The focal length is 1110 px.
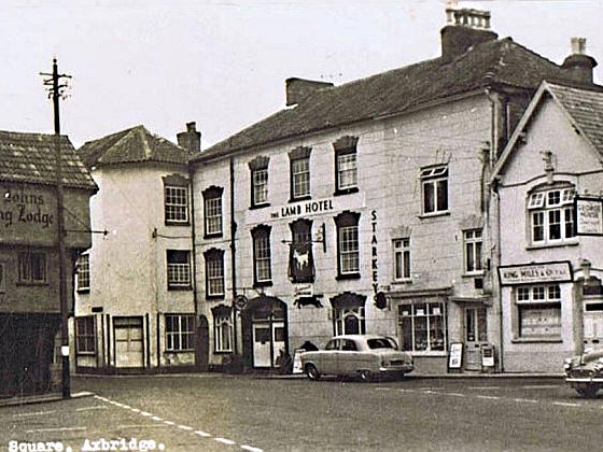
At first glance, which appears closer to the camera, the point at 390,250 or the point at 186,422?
the point at 186,422

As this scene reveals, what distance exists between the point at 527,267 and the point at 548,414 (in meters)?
11.2

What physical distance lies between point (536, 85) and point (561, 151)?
3.38 m

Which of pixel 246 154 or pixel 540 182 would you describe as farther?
pixel 246 154

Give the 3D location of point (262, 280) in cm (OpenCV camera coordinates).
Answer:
(-134, 185, 3786)

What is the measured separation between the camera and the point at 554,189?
27.4 metres

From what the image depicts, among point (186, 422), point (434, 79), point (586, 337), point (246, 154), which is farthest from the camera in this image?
point (246, 154)

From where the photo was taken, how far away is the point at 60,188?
26.0 meters

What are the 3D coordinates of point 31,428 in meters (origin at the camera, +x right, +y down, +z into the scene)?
(-4.34, 3.26, 17.83)

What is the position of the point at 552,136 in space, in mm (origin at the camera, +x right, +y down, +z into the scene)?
(6128, -2192, 27182)

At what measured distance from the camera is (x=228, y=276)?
39.3 metres

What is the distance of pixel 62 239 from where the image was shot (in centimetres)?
2622

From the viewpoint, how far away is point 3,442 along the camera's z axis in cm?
1541

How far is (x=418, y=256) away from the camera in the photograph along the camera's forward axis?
31.5 m

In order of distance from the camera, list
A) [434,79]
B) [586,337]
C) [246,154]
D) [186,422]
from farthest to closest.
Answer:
[246,154] > [434,79] > [586,337] > [186,422]

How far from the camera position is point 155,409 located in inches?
805

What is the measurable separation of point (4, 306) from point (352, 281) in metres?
11.3

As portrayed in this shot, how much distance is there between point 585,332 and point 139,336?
1825cm

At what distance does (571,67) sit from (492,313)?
283 inches

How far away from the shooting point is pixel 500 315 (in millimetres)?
28859

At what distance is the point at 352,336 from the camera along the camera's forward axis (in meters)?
29.1

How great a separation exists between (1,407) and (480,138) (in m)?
14.0
